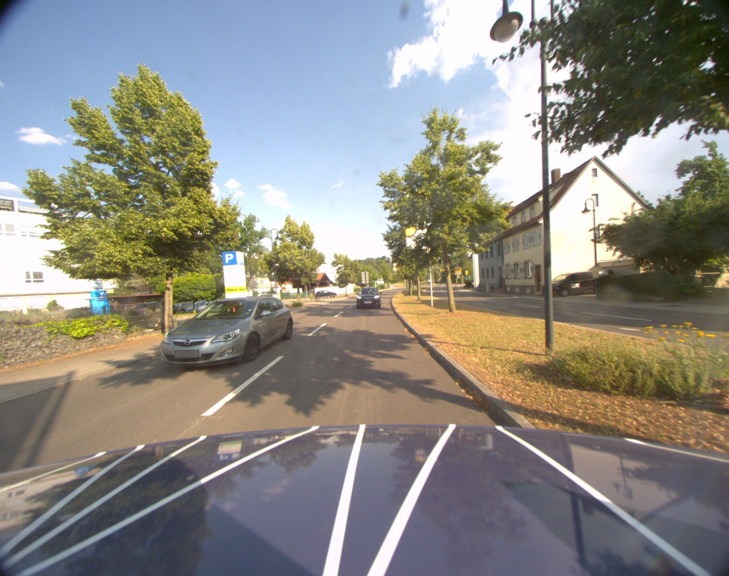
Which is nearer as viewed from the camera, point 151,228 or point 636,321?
point 151,228

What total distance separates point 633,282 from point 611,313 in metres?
5.67

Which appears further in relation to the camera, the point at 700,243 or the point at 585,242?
the point at 585,242

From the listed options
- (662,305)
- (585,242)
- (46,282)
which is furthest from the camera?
(46,282)

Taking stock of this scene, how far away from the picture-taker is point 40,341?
253 inches

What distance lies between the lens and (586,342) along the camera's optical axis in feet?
21.4

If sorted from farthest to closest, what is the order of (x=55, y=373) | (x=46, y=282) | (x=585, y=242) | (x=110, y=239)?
(x=46, y=282)
(x=585, y=242)
(x=110, y=239)
(x=55, y=373)

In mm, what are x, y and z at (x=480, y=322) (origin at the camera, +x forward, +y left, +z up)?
(10268, -4446, -1345)

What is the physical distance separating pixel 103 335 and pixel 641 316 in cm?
1985

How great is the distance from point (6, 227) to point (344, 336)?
199ft

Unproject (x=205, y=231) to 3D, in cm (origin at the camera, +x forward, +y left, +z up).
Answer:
(933, 562, 200)

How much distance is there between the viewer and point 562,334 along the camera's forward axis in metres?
7.48

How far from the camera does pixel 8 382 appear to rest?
5.31m

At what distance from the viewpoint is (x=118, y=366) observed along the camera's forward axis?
20.5 feet

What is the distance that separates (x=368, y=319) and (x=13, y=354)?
11.5m

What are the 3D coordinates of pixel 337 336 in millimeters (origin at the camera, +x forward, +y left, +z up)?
(9482, 1010, -1742)

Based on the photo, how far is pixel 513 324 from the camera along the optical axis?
9.60m

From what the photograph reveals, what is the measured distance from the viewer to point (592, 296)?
21.0 metres

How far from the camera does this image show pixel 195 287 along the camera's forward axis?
19.9m

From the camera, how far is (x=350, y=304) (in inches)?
1066

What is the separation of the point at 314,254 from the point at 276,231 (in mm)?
4215

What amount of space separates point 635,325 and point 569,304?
916 centimetres

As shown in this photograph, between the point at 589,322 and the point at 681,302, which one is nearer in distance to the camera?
the point at 589,322
